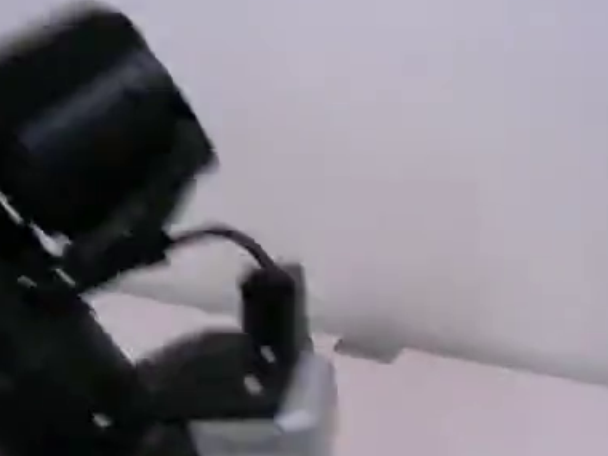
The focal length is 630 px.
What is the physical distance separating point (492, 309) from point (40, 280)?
48.0cm

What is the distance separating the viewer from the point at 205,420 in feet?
0.681

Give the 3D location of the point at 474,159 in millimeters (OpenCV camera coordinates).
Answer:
(154, -62, 566)

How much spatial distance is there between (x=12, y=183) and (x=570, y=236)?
48.3 cm

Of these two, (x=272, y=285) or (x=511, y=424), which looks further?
(x=511, y=424)

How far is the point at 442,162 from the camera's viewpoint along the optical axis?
58.0cm

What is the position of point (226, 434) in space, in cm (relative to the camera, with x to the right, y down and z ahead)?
(-2.6, 6.9, 20.6)

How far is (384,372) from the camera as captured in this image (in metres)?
0.595

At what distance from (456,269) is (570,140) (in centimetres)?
16.1

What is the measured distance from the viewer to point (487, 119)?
1.806 ft

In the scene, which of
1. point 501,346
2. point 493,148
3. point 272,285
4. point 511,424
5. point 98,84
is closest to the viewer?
point 98,84

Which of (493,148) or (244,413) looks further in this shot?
(493,148)

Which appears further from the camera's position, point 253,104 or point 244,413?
point 253,104

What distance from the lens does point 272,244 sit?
0.692 m

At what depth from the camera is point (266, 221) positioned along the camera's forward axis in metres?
0.686

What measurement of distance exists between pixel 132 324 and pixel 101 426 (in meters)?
0.509

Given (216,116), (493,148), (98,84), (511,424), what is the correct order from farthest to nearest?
(216,116) → (493,148) → (511,424) → (98,84)

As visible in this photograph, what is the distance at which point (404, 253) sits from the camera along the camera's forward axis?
62.8 cm

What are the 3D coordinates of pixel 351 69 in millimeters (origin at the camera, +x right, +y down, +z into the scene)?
(44, -144, 590)

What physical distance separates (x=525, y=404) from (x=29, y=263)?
1.499 ft

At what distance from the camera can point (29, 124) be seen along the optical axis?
0.606 ft

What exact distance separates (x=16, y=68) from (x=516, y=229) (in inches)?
18.64

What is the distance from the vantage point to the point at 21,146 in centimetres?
18.4
